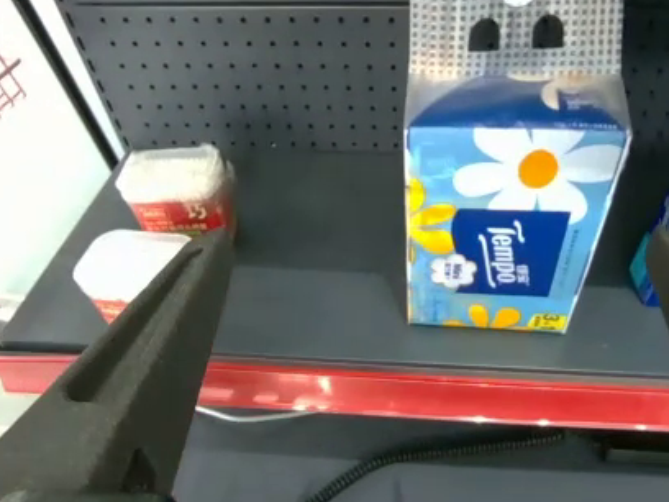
How far off is the surface at <432, 150> from the tissue multipack at <517, 182>?
6.0 centimeters
The tissue multipack at <517, 182> — depth?
33.4 centimeters
Along the viewing direction, how far away is the surface at <174, 45>?
59.5 centimeters
